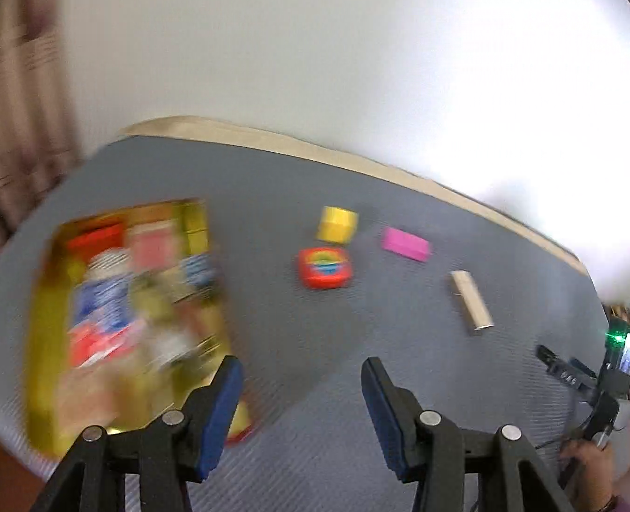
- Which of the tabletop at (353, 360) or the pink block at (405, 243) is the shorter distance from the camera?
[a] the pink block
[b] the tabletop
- [b] the tabletop
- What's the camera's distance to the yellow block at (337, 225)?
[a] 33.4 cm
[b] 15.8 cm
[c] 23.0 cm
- [a] 33.4 cm
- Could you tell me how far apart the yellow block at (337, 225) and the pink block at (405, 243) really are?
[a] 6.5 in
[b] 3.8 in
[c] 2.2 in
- [b] 3.8 in
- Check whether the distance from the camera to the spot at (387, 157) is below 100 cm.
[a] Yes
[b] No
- [a] Yes
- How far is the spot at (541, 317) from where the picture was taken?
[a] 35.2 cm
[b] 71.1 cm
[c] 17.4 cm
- [a] 35.2 cm
